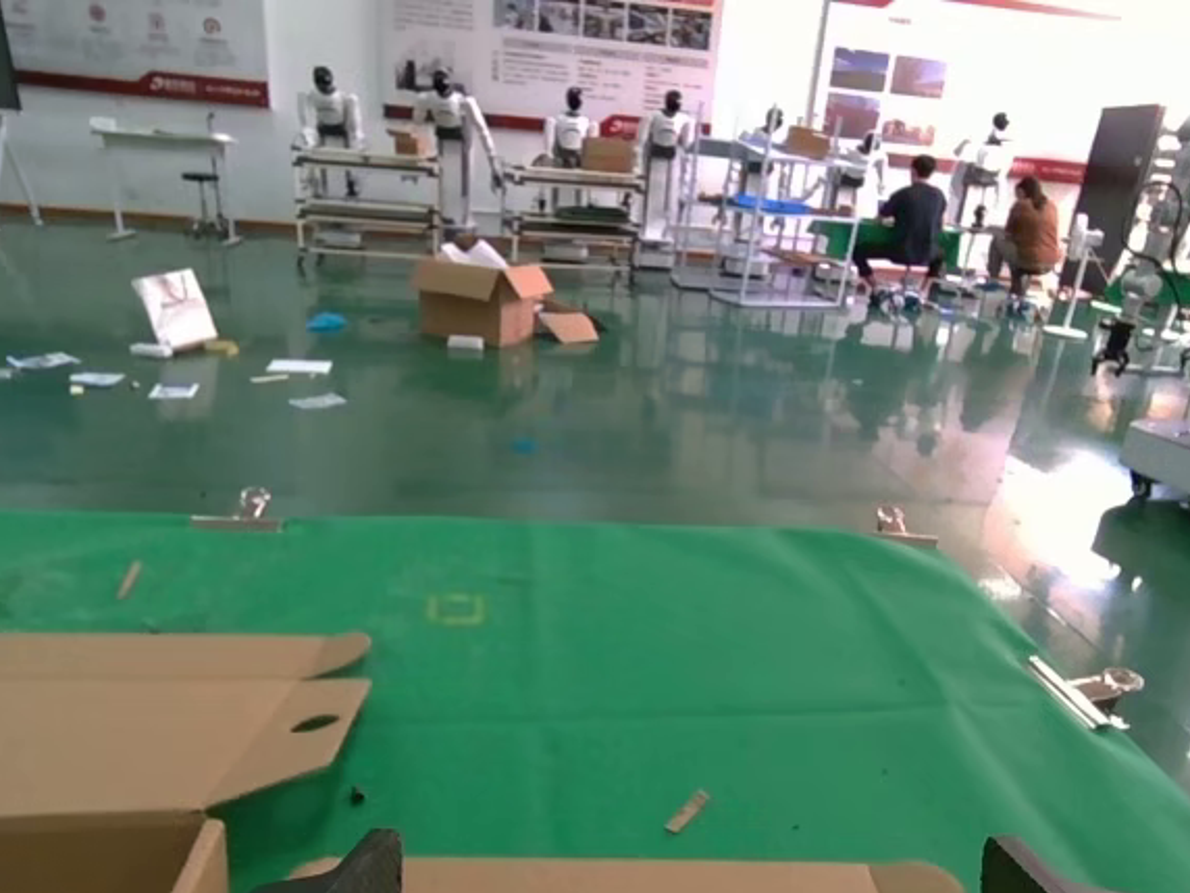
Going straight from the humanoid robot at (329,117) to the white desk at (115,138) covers 1.482 meters.
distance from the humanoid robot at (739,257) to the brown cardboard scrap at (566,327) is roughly 2.354 meters
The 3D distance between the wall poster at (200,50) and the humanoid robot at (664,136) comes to 3.246 meters.
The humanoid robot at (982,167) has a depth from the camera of 6.141 meters.
